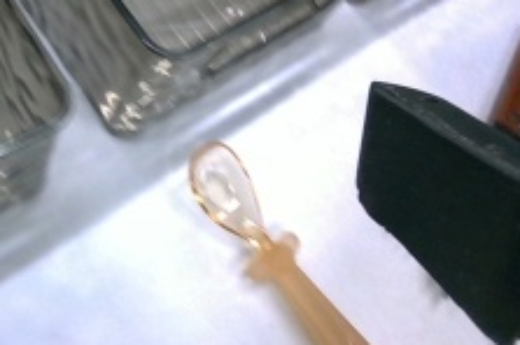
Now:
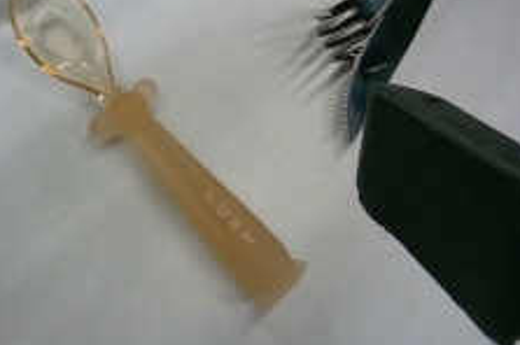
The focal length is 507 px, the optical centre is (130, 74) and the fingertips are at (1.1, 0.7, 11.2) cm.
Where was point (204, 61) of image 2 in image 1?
[328, 217]
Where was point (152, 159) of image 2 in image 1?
[299, 303]
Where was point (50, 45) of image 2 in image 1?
[210, 195]
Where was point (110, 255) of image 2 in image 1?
out of view
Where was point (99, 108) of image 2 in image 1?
[252, 254]
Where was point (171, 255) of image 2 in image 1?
out of view
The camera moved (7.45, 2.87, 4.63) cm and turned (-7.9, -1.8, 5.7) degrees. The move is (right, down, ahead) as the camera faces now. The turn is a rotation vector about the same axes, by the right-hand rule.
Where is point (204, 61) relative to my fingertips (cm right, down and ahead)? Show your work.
Same point in image 1: (328, 217)
Lens distortion: small
Without the rotation = (328, 217) rotated by (7.9, 1.8, -5.7) degrees = (351, 125)
Shift in x = 351 - 204 = 147 px
Pixels from centre = 351 - 130 = 221 px
Depth = (focal length * move right - pixels from centre * move ahead) / shift = (507 * 7.45 - 221 * 4.63) / 147 = (3777.15 - 1023.23) / 147 = 2753.92 / 147 = 18.7 cm
Right of the camera = (x - centre x) * depth / focal length = (204 - 130) * 18.7 / 507 = 2.7 cm
Down from the camera = (y - centre y) * depth / focal length = (61 - 74) * 18.7 / 507 = -0.5 cm
From the fingertips = (right, down, depth) - fingertips = (2.7, -0.5, 18.7) - (1.1, 0.7, 11.2) = (1.6, -1.2, 7.5) cm
If I closed now, would that point be between the fingertips? no
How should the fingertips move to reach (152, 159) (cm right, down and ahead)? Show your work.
Same point in image 1: (299, 303)
Lens distortion: small
Without the rotation = (299, 303) rotated by (7.9, 1.8, -5.7) degrees = (326, 208)
Shift in x = 326 - 152 = 174 px
Pixels from centre = 326 - 130 = 196 px
Depth = (focal length * move right - pixels from centre * move ahead) / shift = (507 * 7.45 - 196 * 4.63) / 174 = (3777.15 - 907.48) / 174 = 2869.67 / 174 = 16.5 cm
Right of the camera = (x - centre x) * depth / focal length = (152 - 130) * 16.5 / 507 = 0.7 cm
Down from the camera = (y - centre y) * depth / focal length = (159 - 74) * 16.5 / 507 = 2.8 cm
From the fingertips = (right, down, depth) - fingertips = (0.7, 2.8, 16.5) - (1.1, 0.7, 11.2) = (-0.4, 2.1, 5.3) cm
If I closed now, would that point be between the fingertips? no
